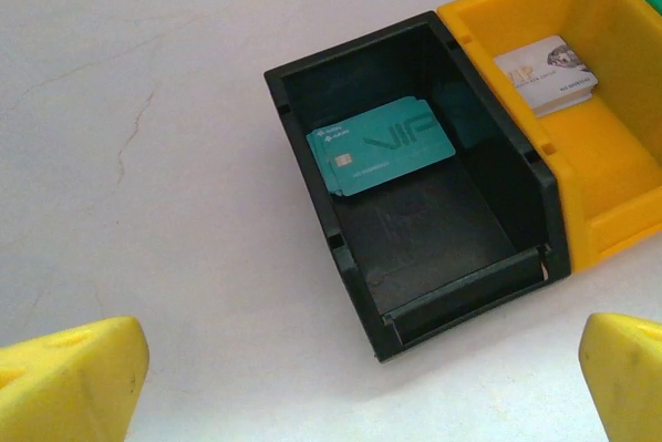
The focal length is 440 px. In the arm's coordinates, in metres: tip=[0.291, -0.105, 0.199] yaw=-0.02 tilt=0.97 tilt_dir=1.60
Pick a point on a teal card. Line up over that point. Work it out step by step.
Teal card: pixel (382, 145)
Spot straight below the gripper: (386, 393)
Offset right in the image ≈ 0.005 m
Offset up in the image ≈ 0.160 m
Image right, in the arm's axes = (cos(yaw), sin(yaw)) = (cos(-0.02), sin(-0.02)) = (1.000, -0.020)
Image up, in the arm's axes = (-sin(yaw), cos(yaw)) = (0.020, 1.000)
Move = offset right * image right + offset up * image up = 0.005 * (1.000, -0.020) + 0.160 * (0.020, 1.000) = (0.008, 0.160) m
New position = tip + move = (0.291, -0.105) + (0.008, 0.160) = (0.299, 0.055) m
Length of the move = sqrt(0.008^2 + 0.160^2) = 0.160 m
Lined up before moving (within 0.02 m)? 0.160 >= 0.02, so no
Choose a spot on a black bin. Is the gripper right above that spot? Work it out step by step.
Black bin: pixel (443, 232)
Spot straight below the gripper: (386, 393)
Offset right in the image ≈ 0.042 m
Offset up in the image ≈ 0.096 m
Image right, in the arm's axes = (cos(yaw), sin(yaw)) = (cos(-0.02), sin(-0.02)) = (1.000, -0.020)
Image up, in the arm's axes = (-sin(yaw), cos(yaw)) = (0.020, 1.000)
Move = offset right * image right + offset up * image up = 0.042 * (1.000, -0.020) + 0.096 * (0.020, 1.000) = (0.044, 0.095) m
New position = tip + move = (0.291, -0.105) + (0.044, 0.095) = (0.335, -0.010) m
Length of the move = sqrt(0.044^2 + 0.095^2) = 0.105 m
Lined up (within 0.02 m)? 0.105 >= 0.02, so no
